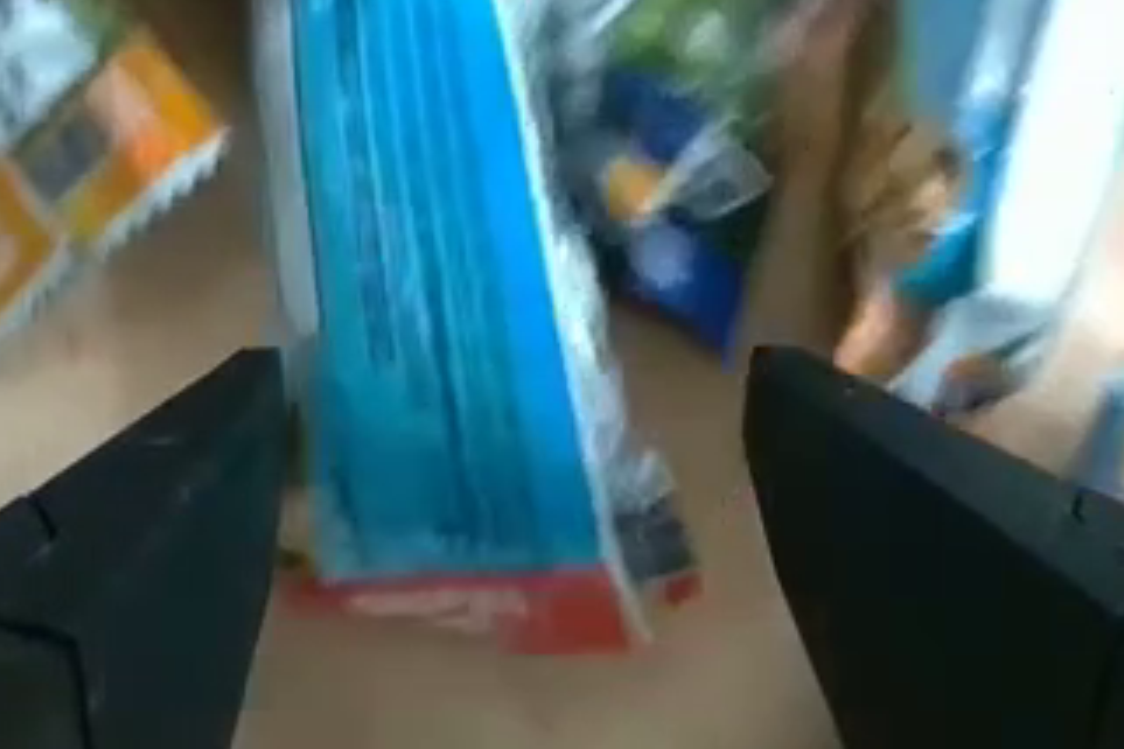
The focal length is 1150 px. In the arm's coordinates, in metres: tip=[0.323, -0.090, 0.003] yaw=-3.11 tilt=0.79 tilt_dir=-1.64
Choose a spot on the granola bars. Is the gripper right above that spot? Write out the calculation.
Granola bars: pixel (439, 148)
Going straight down, the gripper lands at: (544, 407)
Offset right in the image ≈ -0.011 m
Offset up in the image ≈ 0.018 m
Image right, in the arm's axes = (cos(yaw), sin(yaw)) = (cos(-3.11), sin(-3.11)) = (-1.000, -0.032)
Image up, in the arm's axes = (-sin(yaw), cos(yaw)) = (0.032, -1.000)
Move = offset right · image right + offset up · image up = -0.011 · (-1.000, -0.032) + 0.018 · (0.032, -1.000) = (0.012, -0.018) m
Goal = tip + move = (0.323, -0.090) + (0.012, -0.018) = (0.335, -0.108) m
Distance to move = √(0.012² + (-0.018)²) = 0.022 m
Lined up (within 0.02 m)? 0.022 ≥ 0.02, so no
